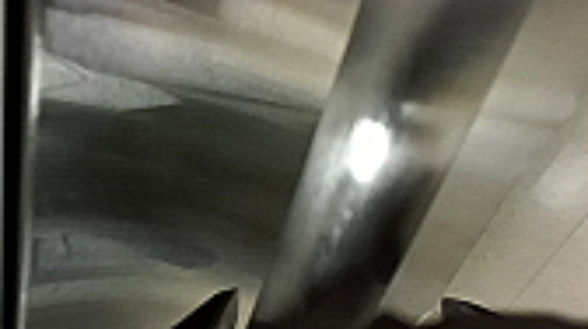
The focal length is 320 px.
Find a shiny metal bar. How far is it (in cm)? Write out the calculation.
Location: (428, 47)
Opposite edges: (317, 138), (439, 182)
Size in pixels = sqrt((439 - 317)^2 + (182 - 138)^2) = 130 px
Physical size ≈ 5.2 cm
Distance from the camera = focal length * physical size / size in pixels = 320 * 5.2 / 130 = 12.8 cm
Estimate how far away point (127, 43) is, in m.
0.18
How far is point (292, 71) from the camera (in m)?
0.22
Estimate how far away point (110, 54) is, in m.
0.17
